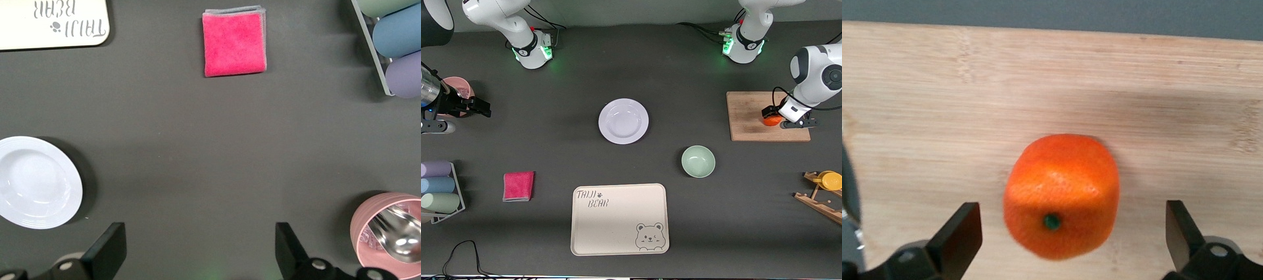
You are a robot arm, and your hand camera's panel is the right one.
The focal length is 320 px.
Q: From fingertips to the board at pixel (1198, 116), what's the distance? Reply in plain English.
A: Distance from the fingertips to the board at pixel (1198, 116): 100 mm.
